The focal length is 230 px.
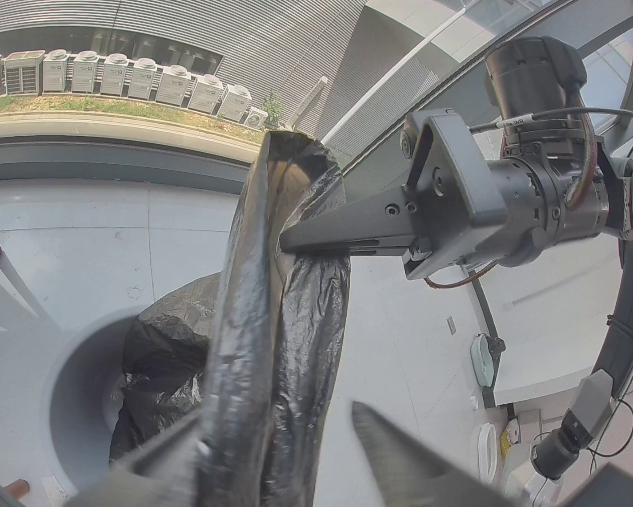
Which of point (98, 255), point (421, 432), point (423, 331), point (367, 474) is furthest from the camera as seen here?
point (423, 331)

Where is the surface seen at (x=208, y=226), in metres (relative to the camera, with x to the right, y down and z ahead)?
(-0.259, -0.070, 0.525)

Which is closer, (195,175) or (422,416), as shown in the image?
(195,175)

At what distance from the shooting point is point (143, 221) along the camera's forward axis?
0.416 meters

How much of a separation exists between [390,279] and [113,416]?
103.7cm

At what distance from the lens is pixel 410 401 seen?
756 mm

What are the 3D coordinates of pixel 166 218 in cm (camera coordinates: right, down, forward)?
(-33.5, -8.8, 45.7)

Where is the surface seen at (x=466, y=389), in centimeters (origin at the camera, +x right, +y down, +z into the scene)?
(102.0, 83.5, 123.3)

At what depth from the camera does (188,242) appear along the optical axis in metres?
0.471

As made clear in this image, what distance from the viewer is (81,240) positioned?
30.7 cm

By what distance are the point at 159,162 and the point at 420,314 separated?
121.3 cm

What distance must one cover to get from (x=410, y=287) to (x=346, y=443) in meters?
0.823

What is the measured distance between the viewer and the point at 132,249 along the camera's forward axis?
1.229 ft

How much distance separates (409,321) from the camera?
38.94 inches

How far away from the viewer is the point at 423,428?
74.7 cm

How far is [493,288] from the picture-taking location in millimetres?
2430

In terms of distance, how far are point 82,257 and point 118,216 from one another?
0.397ft

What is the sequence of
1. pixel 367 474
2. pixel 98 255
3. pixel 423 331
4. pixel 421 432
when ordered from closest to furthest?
pixel 98 255, pixel 367 474, pixel 421 432, pixel 423 331

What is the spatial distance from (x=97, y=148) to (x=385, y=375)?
103.4 cm

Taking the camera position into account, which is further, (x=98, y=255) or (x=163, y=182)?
(x=163, y=182)

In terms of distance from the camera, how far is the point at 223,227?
1.819ft

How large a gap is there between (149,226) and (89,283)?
0.581 feet
